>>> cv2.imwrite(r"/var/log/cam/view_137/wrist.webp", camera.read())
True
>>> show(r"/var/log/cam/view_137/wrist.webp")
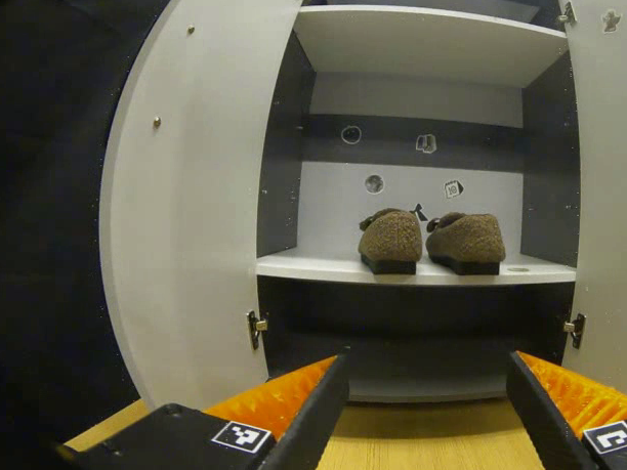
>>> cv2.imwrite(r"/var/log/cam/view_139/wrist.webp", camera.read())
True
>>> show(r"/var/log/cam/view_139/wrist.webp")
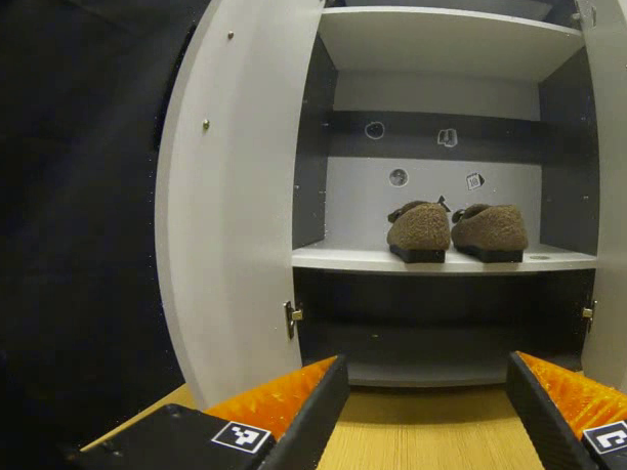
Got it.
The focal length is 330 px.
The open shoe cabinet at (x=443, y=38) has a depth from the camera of 0.482 m.
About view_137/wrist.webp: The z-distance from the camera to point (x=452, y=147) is 0.655 m.
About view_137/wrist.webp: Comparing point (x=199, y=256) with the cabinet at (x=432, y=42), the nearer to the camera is point (x=199, y=256).
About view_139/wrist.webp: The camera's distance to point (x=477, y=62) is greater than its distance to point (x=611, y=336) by 0.261 m.
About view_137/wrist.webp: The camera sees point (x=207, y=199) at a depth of 0.345 m.
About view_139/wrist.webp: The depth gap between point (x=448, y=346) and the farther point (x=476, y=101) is 0.108 m.
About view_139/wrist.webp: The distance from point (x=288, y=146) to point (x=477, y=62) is 0.471 m.
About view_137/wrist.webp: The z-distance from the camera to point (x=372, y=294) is 0.661 m.
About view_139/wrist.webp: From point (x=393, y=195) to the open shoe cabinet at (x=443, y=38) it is 0.401 m.
